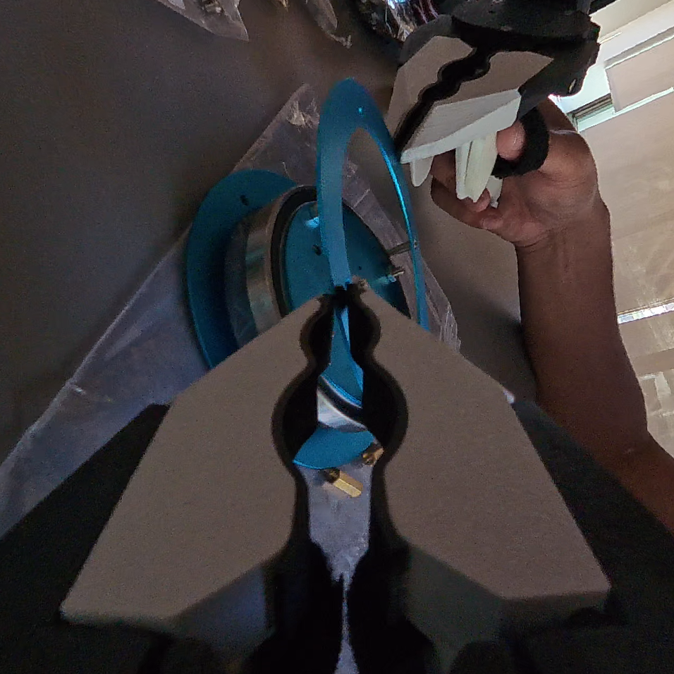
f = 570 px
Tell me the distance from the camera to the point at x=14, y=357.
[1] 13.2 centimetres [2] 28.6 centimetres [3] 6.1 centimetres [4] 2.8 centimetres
[1] 13.2 centimetres

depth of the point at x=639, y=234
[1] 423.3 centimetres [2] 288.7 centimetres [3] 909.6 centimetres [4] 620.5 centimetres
[2] 288.7 centimetres

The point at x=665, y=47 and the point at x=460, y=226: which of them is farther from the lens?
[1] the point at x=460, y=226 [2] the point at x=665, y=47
[2] the point at x=665, y=47

